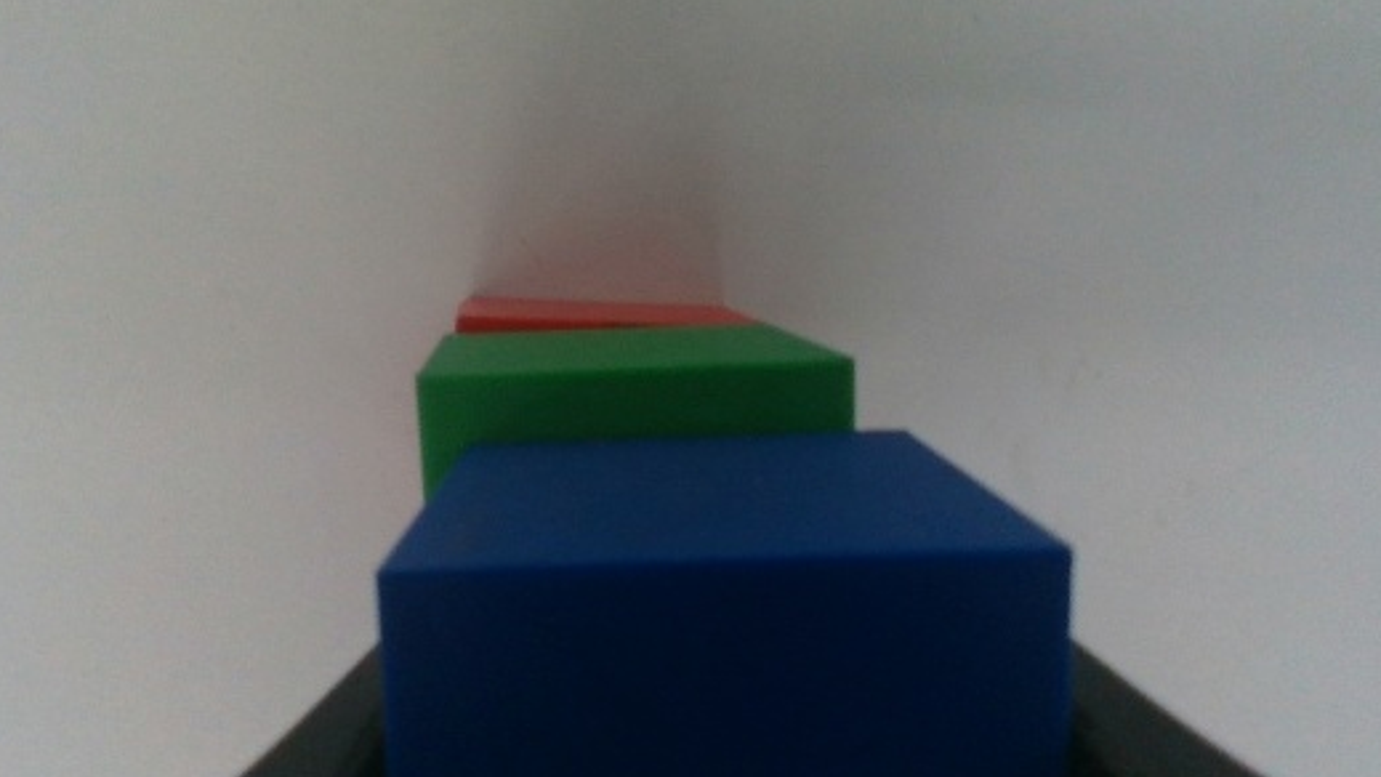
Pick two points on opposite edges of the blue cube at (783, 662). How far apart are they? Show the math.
Actual span ~ 5.3 cm
Endpoints: (381, 662), (1071, 662)
Apparent span = 1071 - 381 = 690 px
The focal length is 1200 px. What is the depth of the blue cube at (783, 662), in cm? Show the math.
Distance from the camera = focal length * actual span / apparent span = 1200 * 5.3 / 690 = 9.2 cm
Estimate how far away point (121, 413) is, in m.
0.22
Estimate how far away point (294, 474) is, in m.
0.23
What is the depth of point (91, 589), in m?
0.23
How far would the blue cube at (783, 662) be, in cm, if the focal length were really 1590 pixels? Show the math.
Distance from the camera = focal length * actual span / apparent span = 1590 * 5.3 / 690 = 12.2 cm
